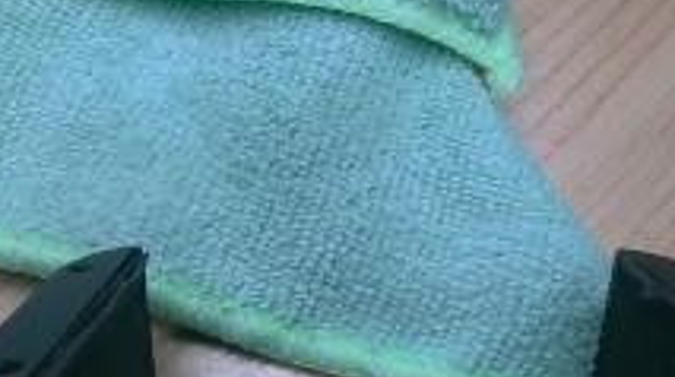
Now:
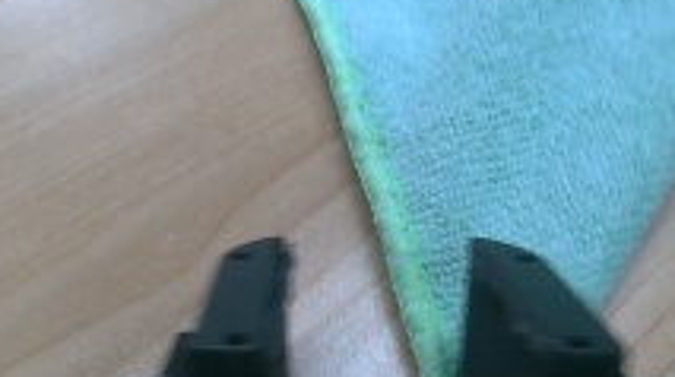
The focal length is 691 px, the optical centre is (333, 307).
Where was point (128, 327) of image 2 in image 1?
out of view
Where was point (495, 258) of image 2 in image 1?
on the gripper
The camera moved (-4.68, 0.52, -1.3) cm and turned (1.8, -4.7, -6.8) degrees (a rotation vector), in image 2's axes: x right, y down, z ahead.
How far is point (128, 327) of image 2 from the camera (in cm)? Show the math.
In image 1: out of view, so can't triangulate
Depth ≈ 12.1 cm
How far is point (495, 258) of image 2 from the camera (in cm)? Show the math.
In image 1: it moves with the camera, so can't triangulate
Depth ≈ 9.5 cm
